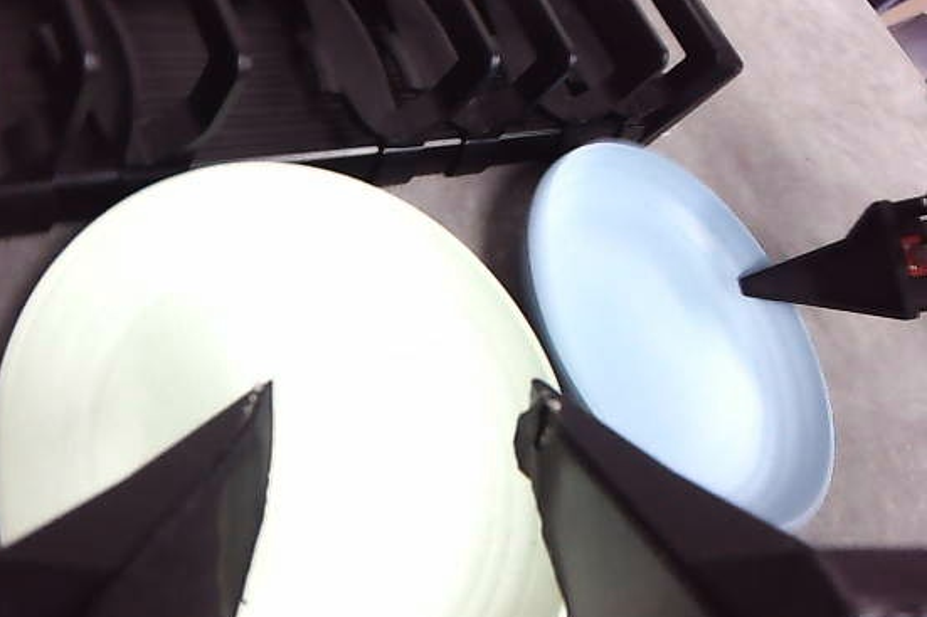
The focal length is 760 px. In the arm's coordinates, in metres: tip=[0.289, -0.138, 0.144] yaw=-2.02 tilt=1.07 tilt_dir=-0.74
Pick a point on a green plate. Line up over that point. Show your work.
Green plate: pixel (273, 337)
Going straight down, the gripper lands at: (194, 577)
Offset right in the picture ≈ 0.015 m
Offset up in the picture ≈ 0.084 m
Picture right, in the arm's axes = (cos(yaw), sin(yaw)) = (cos(-2.02), sin(-2.02)) = (-0.434, -0.901)
Picture up, in the arm's axes = (-sin(yaw), cos(yaw)) = (0.901, -0.434)
Move = offset right × picture right + offset up × picture up = 0.015 × (-0.434, -0.901) + 0.084 × (0.901, -0.434) = (0.069, -0.050) m
New position = tip + move = (0.289, -0.138) + (0.069, -0.050) = (0.358, -0.188) m
Distance to move = √(0.069² + (-0.050)²) = 0.085 m
Lined up before the move (within 0.02 m)? 0.085 ≥ 0.02, so no
